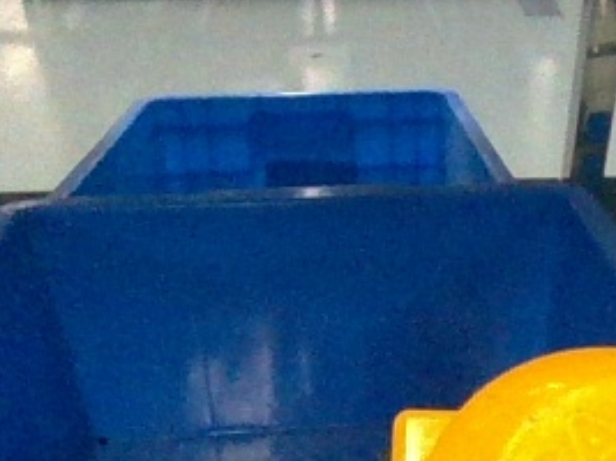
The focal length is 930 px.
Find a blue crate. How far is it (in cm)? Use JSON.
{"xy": [411, 139], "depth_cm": 97.1}
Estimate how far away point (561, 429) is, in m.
0.07
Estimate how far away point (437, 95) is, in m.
0.95
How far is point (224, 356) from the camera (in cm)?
60.8
